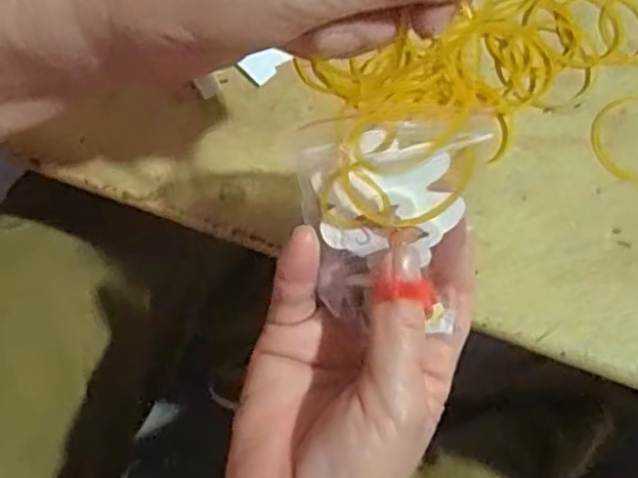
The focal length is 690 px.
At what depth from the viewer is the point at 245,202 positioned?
0.321 m

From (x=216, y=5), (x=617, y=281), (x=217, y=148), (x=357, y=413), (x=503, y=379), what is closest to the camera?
(x=216, y=5)

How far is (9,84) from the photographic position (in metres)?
0.224

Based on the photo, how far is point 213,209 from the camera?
1.057 ft

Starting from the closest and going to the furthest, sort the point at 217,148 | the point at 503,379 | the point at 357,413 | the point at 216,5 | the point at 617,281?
the point at 216,5 < the point at 357,413 < the point at 617,281 < the point at 217,148 < the point at 503,379

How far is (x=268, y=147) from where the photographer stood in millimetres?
332

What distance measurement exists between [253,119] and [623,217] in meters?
0.184

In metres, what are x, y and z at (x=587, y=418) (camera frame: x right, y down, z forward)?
(0.242, 0.161, 0.614)

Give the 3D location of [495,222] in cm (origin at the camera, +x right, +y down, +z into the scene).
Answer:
(8.2, -0.8, 31.7)

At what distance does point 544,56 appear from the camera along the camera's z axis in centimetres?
34.4

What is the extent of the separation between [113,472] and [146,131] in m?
0.276

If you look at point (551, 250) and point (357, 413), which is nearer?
point (357, 413)

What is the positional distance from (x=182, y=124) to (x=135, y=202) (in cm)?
4.5

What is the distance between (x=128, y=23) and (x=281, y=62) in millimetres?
153

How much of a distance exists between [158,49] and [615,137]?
0.760ft

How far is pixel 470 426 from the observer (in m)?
0.596

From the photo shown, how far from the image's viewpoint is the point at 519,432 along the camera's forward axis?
0.604m

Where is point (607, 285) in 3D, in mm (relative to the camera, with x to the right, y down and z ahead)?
(130, 21, 304)

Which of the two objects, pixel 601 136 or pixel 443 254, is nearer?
pixel 443 254

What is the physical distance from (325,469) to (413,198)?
101 millimetres

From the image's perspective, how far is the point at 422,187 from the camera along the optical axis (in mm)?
250

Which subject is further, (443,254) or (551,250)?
(551,250)

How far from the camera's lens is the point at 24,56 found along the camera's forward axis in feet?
0.679
